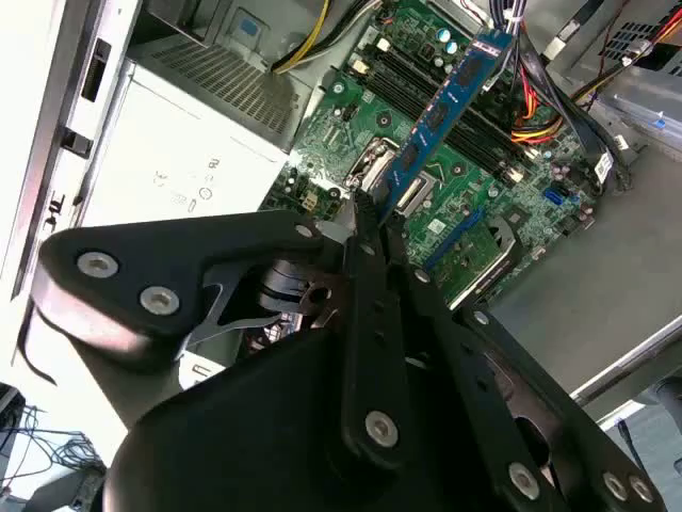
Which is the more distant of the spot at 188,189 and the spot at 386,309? The spot at 188,189, by depth.
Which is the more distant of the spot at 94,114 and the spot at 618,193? The spot at 618,193, by depth.
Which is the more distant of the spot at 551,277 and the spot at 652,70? The spot at 551,277, by depth.
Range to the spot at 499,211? Maybe 36.8 cm.
